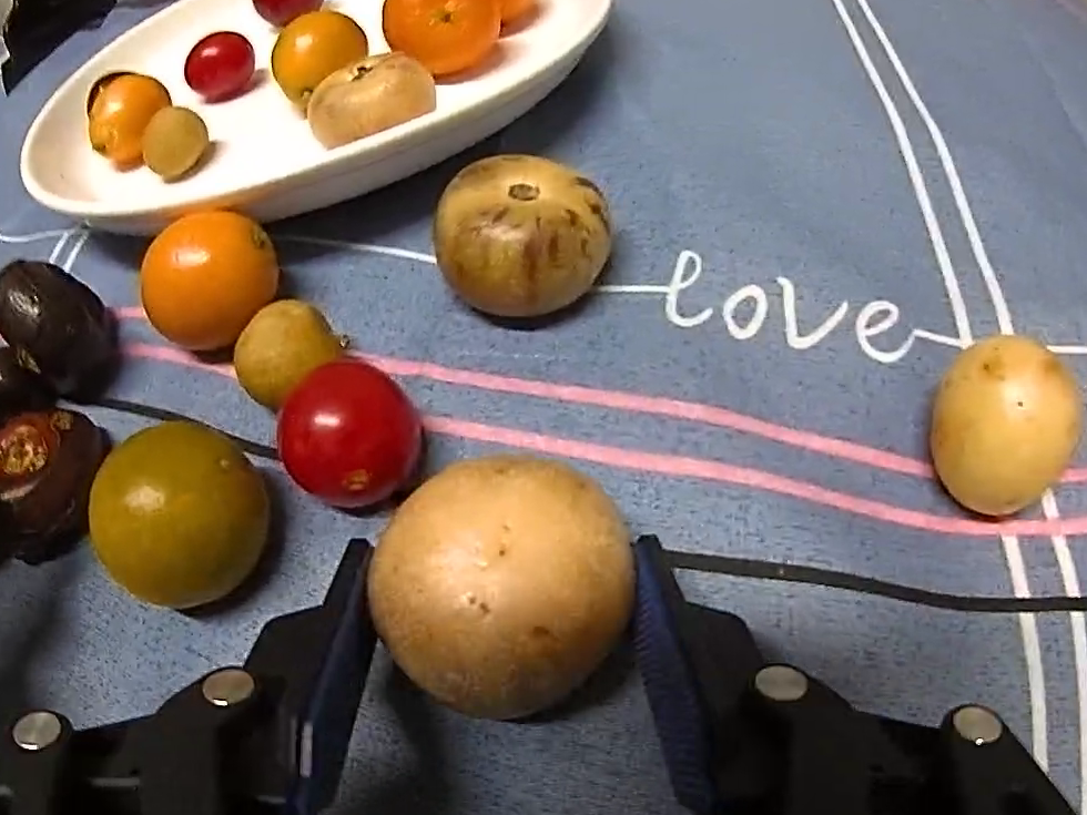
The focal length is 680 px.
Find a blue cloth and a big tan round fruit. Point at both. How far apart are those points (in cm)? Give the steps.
Blue cloth: pixel (864, 142), depth ≈ 19.4 cm
Big tan round fruit: pixel (501, 572), depth ≈ 9.6 cm
Gap across the image ≈ 16.0 cm
Depth gap = 19.4 - 9.6 = 9.8 cm
Total distance = √(gap across the image² + depth gap²) = √(16.0² + 9.8²) = 18.8 cm
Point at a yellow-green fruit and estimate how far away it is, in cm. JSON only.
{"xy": [181, 508], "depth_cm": 11.7}
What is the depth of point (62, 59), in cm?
38.1
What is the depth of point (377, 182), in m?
0.187
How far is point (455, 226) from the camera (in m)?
0.161
